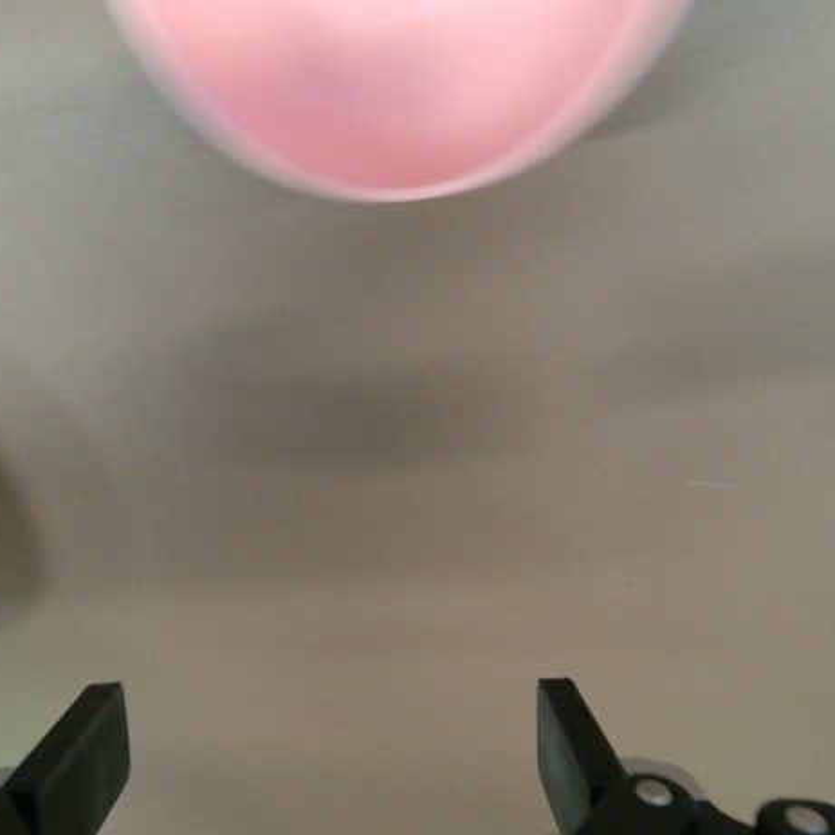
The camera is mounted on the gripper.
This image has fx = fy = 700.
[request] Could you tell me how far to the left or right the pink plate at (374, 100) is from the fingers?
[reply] Right by 0.9 cm.
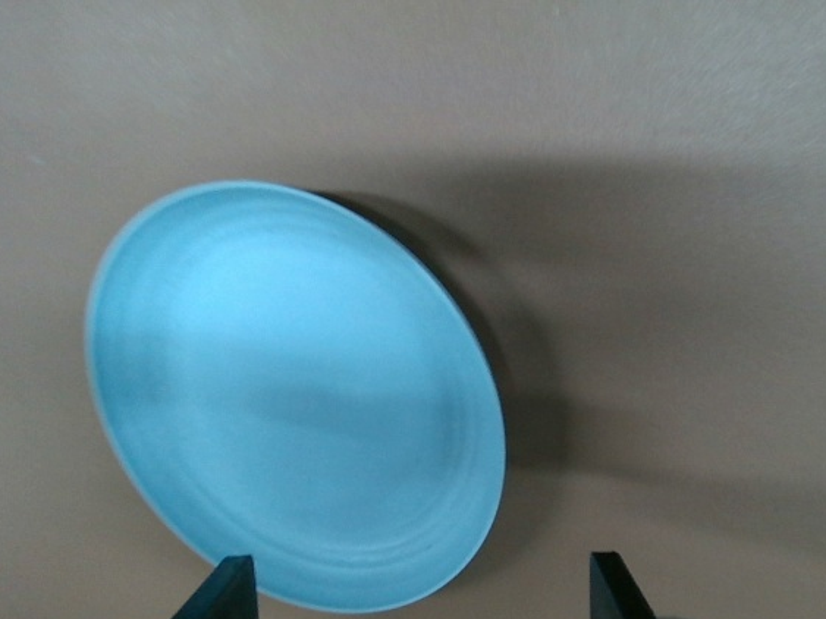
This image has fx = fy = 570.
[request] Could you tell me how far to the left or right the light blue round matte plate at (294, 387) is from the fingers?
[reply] Left by 6.6 cm.
